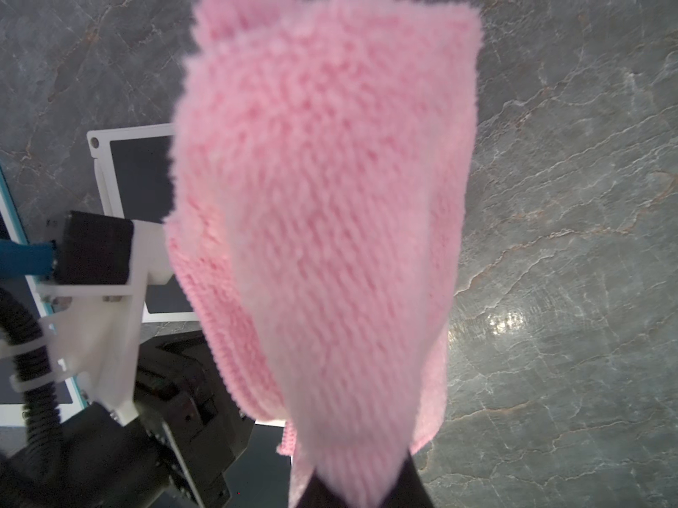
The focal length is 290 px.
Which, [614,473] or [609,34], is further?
[614,473]

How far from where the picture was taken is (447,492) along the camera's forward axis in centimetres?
23.7

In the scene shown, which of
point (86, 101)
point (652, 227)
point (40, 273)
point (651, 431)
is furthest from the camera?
point (86, 101)

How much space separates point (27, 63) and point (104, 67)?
0.249 ft

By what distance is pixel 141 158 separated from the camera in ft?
0.797

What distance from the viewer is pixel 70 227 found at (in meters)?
0.136

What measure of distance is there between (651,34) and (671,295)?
14.6cm

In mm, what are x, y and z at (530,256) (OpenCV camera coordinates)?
(129, 2, 184)

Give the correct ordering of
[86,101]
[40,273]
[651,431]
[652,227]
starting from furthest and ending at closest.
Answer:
[86,101] > [651,431] > [652,227] > [40,273]

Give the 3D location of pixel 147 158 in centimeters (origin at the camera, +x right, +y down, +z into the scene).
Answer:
(-15.5, -7.2, 24.2)

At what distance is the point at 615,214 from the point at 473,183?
0.088 metres

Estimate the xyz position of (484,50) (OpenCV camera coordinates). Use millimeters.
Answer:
(89, -116, 167)

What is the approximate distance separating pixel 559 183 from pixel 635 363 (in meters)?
0.128

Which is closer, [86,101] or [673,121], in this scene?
[673,121]

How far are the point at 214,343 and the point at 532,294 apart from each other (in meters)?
0.199

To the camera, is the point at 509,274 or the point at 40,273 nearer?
the point at 40,273

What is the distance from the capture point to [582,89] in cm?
15.8

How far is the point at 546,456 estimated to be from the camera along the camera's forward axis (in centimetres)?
21.0

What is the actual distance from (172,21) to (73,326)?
20.2 centimetres

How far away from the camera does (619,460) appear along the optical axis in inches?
7.74

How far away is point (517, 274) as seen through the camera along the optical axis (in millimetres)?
188

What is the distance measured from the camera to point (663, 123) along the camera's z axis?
0.151 metres

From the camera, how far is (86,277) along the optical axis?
0.140 meters
